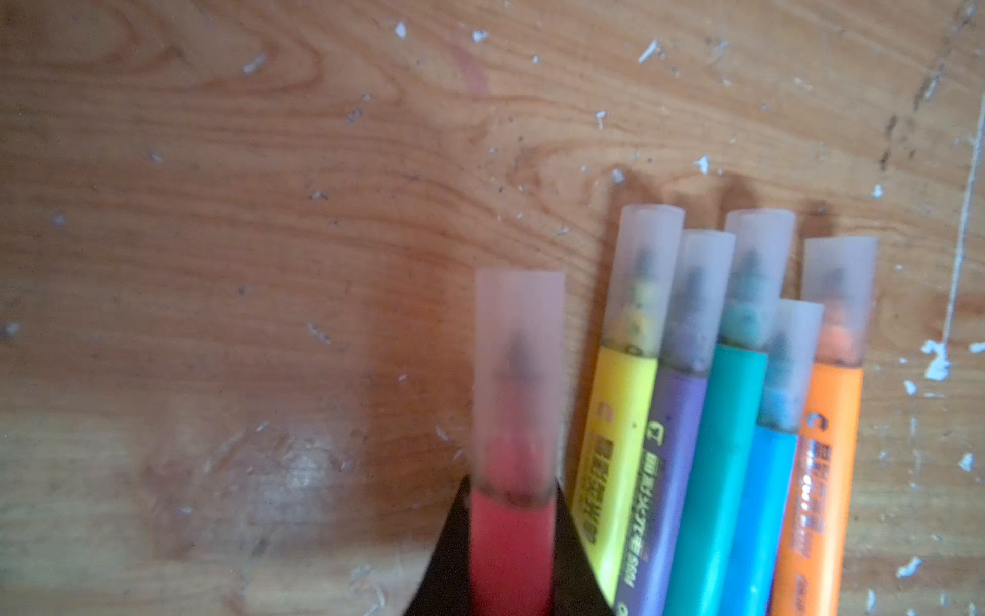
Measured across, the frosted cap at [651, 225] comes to 1.5cm.
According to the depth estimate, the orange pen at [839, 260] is 10.1cm from the camera.
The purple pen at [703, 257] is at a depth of 9.3cm.
